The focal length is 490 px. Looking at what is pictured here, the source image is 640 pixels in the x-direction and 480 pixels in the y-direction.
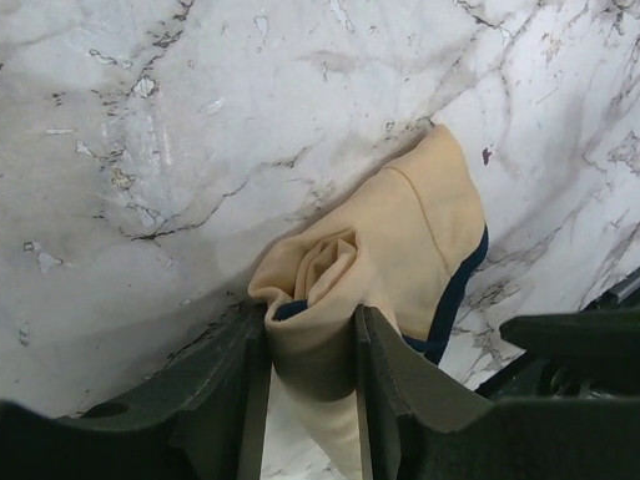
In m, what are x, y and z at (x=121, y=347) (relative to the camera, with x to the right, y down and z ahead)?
(-0.052, 0.028, 0.128)

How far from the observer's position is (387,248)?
0.16 m

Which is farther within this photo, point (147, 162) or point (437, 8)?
point (437, 8)

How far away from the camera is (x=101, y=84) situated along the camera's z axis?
10.5 centimetres

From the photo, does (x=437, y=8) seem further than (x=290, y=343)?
Yes

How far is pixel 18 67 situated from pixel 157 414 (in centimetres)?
7.2

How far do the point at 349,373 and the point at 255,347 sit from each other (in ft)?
0.11

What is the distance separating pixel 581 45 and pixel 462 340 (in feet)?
0.48

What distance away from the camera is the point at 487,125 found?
19.2cm

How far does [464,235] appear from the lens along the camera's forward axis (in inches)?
7.14

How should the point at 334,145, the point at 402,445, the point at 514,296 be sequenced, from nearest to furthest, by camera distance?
the point at 402,445, the point at 334,145, the point at 514,296

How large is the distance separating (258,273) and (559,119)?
0.548 feet

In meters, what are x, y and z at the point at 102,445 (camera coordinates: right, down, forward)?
(-0.021, 0.020, 0.046)

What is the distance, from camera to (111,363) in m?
0.13

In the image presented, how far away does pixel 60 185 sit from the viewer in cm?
10.6

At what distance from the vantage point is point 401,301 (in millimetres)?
179

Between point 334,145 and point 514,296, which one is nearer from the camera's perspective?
point 334,145

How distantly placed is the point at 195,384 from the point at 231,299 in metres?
0.06

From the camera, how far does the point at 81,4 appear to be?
0.10 metres

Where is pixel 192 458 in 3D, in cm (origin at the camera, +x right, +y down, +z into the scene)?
(-1.9, 3.3, 7.3)

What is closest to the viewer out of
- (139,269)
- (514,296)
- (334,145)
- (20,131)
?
(20,131)

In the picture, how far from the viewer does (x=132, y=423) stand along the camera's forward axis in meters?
0.06

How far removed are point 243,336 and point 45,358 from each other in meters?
0.05
